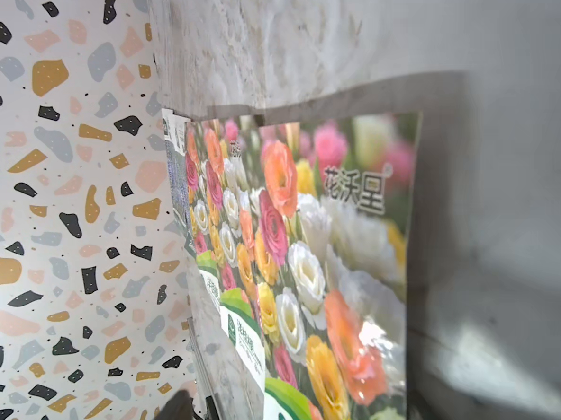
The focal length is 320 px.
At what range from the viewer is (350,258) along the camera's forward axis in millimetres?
95

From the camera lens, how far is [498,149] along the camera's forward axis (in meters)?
0.059

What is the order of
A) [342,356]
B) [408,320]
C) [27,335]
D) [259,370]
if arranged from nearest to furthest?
[408,320] → [342,356] → [259,370] → [27,335]

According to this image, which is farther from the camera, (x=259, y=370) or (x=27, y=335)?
(x=27, y=335)

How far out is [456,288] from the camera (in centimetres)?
7.1

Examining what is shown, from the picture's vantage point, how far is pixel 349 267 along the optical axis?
0.096m

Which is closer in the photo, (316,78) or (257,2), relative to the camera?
(316,78)

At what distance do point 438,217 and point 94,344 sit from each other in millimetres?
772

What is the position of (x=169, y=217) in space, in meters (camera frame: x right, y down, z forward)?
(-0.226, 0.015, 0.666)

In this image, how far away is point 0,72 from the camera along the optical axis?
0.518 metres

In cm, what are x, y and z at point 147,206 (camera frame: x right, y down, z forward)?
(-26.2, -0.4, 64.4)

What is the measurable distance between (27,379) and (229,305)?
61.9cm

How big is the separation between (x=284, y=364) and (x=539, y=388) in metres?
0.122

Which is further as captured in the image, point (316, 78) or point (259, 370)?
point (259, 370)

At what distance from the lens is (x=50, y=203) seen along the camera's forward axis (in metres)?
0.583

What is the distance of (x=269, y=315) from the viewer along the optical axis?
0.174 metres

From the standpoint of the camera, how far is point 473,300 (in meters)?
0.067

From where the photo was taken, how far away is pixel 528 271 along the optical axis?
0.057 metres

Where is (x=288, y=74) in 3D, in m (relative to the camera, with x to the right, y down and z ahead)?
(0.004, -0.050, 0.131)

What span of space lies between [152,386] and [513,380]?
83.7 cm

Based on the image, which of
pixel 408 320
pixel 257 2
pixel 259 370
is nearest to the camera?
pixel 408 320

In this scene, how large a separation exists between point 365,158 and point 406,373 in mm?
59

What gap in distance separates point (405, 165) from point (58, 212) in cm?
66.9
